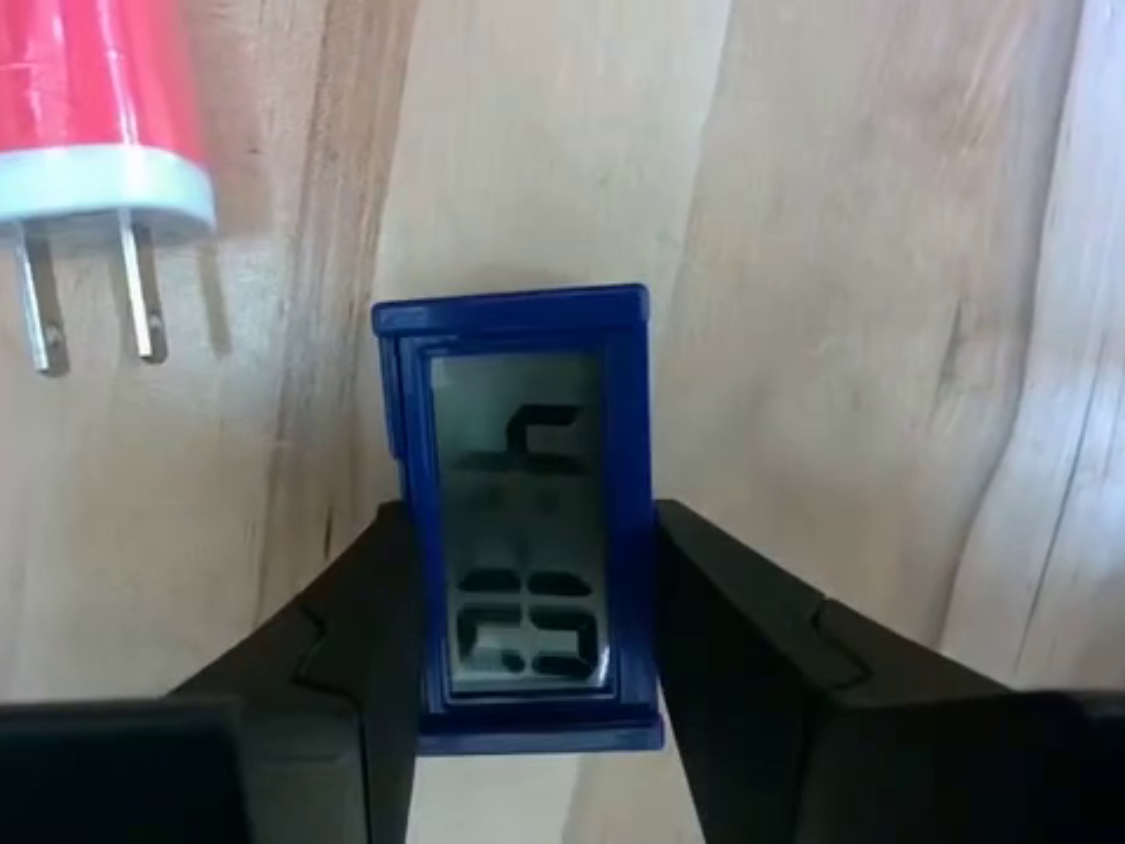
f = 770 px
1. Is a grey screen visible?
yes
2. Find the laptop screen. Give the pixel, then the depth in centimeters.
The camera can't see the laptop screen from here.
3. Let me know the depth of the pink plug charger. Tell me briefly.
Maybe 8.5cm.
